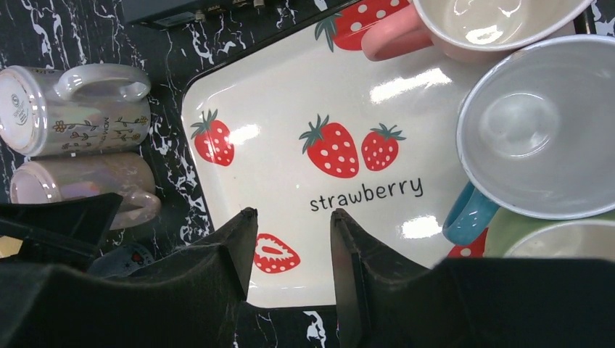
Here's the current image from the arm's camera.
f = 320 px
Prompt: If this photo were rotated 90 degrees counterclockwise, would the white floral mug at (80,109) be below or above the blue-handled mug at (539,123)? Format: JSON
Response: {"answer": "below"}

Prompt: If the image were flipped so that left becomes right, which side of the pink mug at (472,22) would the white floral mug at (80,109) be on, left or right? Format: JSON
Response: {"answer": "right"}

